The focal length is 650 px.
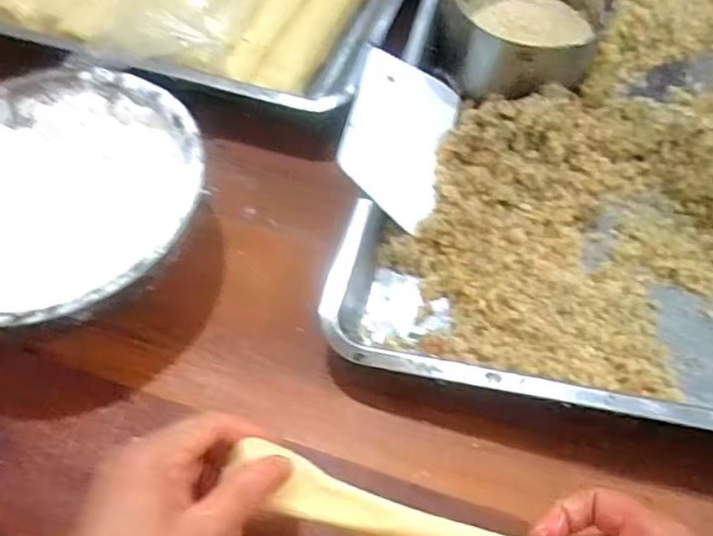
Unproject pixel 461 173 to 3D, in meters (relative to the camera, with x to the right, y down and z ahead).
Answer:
(0.086, -0.078, 0.535)

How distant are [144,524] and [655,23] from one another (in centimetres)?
60.9

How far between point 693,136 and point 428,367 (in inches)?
11.31

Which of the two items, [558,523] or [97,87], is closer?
[558,523]

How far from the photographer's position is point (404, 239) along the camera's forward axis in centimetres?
50.0

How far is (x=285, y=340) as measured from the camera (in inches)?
19.11

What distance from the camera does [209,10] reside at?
0.599m

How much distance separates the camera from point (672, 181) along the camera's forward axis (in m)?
0.527

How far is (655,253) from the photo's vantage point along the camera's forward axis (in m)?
0.492

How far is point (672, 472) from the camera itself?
1.355ft

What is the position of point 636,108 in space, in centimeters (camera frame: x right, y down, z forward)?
(24.1, -13.7, 56.1)

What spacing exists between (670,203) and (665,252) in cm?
4.9

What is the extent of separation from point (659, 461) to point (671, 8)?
17.31 inches

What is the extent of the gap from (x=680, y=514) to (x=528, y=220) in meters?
0.225

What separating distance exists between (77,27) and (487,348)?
0.481 meters

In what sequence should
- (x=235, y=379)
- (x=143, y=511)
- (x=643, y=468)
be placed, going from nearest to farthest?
(x=143, y=511)
(x=643, y=468)
(x=235, y=379)

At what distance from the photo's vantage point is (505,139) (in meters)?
0.537

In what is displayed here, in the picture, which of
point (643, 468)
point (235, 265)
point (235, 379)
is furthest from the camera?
point (235, 265)

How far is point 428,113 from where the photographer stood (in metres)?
0.545

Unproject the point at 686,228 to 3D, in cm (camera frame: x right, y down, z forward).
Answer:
(25.8, -3.1, 50.9)

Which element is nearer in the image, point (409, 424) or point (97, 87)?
point (409, 424)

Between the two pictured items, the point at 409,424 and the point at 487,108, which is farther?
the point at 487,108

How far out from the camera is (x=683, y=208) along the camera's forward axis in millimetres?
517
